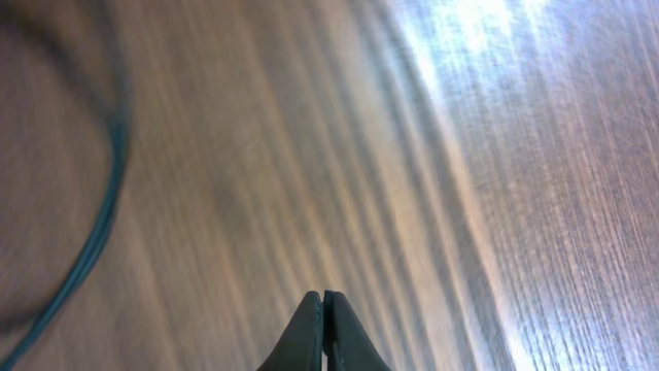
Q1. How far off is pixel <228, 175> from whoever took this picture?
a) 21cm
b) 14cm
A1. b)

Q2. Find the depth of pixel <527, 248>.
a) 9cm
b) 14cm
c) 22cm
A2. b)

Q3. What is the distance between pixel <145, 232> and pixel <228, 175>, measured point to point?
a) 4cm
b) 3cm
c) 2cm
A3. a)

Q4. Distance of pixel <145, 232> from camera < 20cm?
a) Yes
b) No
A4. a)

